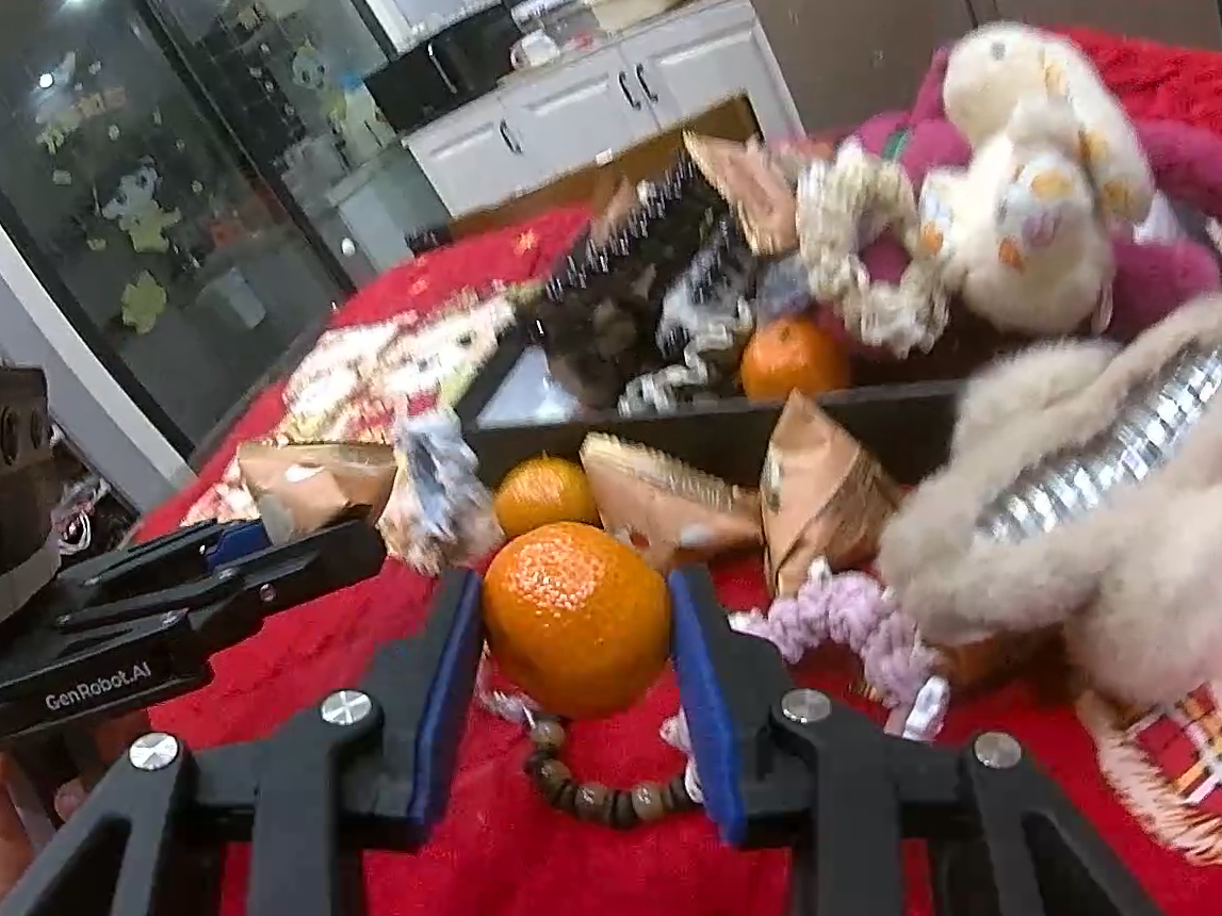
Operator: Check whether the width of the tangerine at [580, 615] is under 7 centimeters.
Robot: Yes
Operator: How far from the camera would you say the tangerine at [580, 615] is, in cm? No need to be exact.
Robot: Around 11 centimeters
